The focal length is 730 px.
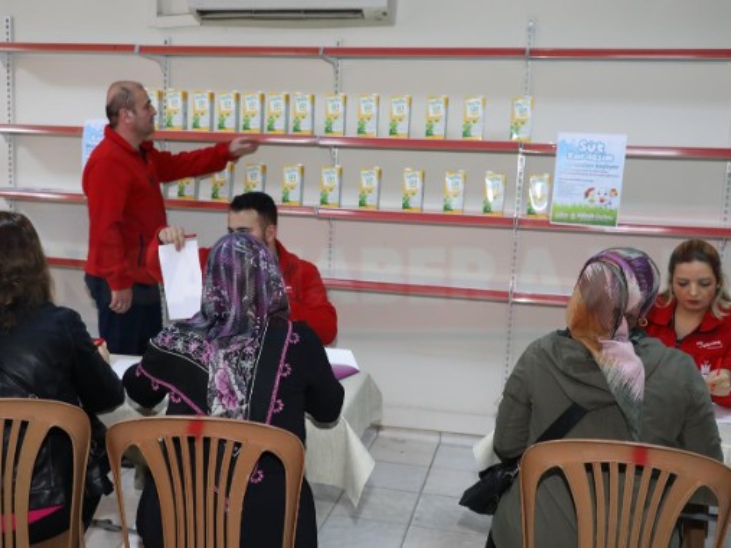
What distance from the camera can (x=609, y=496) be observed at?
161cm

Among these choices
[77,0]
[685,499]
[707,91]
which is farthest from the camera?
[77,0]

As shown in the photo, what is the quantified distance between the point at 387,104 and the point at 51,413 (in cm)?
270

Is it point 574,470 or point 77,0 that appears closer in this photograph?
point 574,470

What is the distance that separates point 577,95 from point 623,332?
2.33 m

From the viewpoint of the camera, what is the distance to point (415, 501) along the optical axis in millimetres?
3205

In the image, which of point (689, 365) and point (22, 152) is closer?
point (689, 365)

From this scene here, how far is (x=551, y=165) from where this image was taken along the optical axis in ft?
12.6

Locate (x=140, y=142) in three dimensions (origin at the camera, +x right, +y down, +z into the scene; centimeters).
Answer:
(-104, -61, 338)

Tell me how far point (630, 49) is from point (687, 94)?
0.43m

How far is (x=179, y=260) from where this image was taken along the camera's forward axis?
8.96ft

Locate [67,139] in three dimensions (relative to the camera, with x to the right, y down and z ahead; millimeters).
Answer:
(-1780, -804, 4339)

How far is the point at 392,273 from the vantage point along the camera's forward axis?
4.03 metres

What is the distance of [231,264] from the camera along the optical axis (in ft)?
5.70

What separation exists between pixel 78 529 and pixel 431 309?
8.33 feet

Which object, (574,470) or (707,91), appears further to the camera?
(707,91)

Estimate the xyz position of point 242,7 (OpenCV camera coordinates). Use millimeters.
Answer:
(-644, -1396, 3833)

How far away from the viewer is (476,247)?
392 cm

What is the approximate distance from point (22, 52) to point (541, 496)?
4.01 meters

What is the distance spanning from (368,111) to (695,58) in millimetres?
1515

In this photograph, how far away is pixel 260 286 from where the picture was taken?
1.73 m

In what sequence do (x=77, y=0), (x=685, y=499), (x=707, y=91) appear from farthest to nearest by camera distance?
(x=77, y=0)
(x=707, y=91)
(x=685, y=499)

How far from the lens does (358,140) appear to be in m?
3.61
